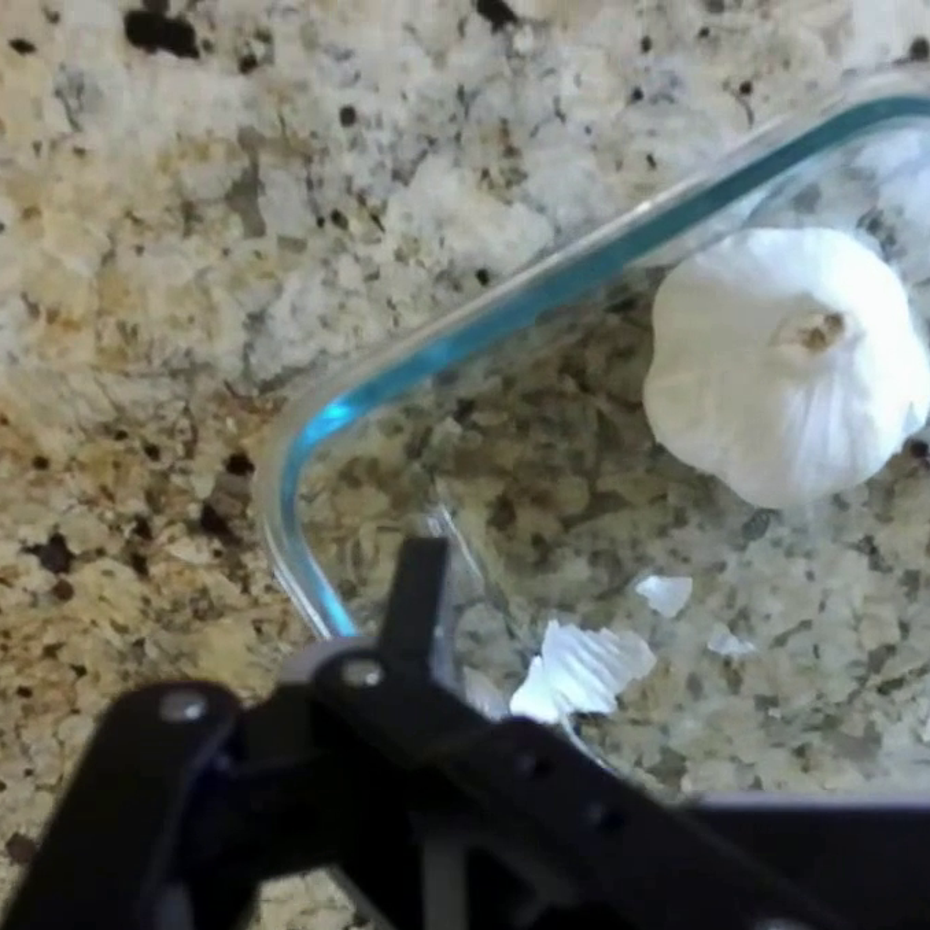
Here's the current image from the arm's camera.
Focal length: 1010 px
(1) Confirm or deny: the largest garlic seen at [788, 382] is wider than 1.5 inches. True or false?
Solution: True.
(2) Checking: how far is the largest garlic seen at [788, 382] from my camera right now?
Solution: Around 8.0 inches.
